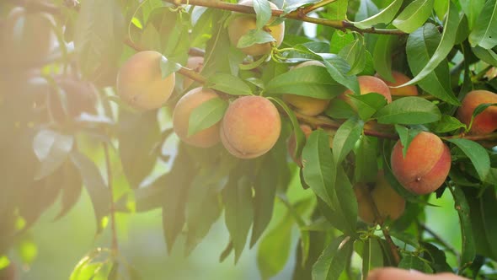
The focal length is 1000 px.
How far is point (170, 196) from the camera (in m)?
1.269
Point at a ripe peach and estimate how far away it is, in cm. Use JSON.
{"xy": [421, 164], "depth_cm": 103.9}
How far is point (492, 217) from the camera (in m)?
1.204
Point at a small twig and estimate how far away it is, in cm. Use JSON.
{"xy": [112, 201], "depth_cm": 128.4}
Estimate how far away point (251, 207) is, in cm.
119.9
